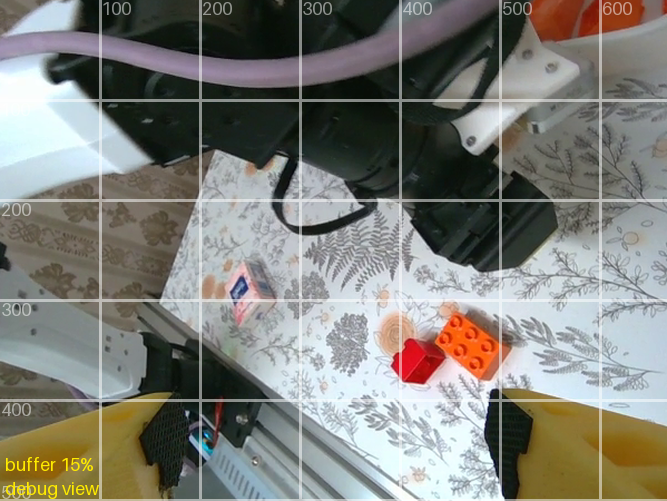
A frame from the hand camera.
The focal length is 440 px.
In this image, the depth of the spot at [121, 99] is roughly 157 mm.
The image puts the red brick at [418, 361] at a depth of 350 mm.
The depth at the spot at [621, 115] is 323 mm.
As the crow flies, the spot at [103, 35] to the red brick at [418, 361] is 299 mm.
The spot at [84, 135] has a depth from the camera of 169 mm.
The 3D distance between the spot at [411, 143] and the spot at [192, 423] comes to 531 mm.
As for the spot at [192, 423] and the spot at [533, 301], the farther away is the spot at [192, 423].
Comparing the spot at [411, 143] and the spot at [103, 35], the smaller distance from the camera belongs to the spot at [103, 35].
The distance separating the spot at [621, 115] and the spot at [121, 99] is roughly 341 mm.
